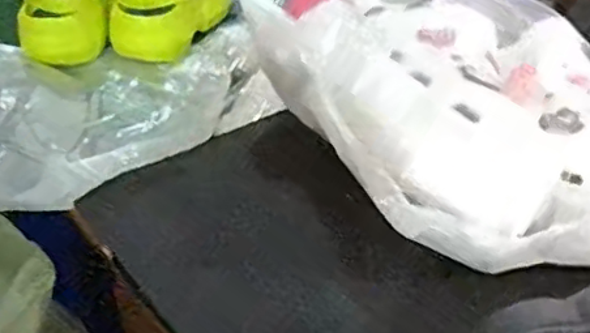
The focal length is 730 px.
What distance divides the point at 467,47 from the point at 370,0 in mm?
97

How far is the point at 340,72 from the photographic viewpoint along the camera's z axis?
483 mm

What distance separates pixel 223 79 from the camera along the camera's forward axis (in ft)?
2.860

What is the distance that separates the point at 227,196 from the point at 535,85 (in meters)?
0.241

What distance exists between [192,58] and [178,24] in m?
0.057

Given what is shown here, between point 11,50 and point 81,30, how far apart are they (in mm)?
96

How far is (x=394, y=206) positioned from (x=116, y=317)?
0.250m

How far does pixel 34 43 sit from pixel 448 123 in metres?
0.590

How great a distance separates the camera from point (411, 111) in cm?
43.6

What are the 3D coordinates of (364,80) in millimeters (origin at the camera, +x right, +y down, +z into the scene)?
(43, -54, 458)

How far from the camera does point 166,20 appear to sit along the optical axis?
35.29 inches

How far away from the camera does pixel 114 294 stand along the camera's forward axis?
0.540 meters

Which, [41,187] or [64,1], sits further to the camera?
[64,1]

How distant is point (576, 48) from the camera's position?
0.522 m

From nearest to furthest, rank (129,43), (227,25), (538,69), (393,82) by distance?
1. (393,82)
2. (538,69)
3. (129,43)
4. (227,25)

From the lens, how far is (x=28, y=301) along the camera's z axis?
518 millimetres

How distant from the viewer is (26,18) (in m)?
0.842

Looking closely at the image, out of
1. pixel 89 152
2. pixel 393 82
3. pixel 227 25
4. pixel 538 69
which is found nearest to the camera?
pixel 393 82

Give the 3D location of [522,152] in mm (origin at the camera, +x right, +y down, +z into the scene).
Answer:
(139, -9, 455)

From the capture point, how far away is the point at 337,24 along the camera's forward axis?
539 mm

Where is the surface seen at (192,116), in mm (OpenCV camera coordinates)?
(-106, -51, 750)

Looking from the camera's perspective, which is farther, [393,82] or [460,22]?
[460,22]
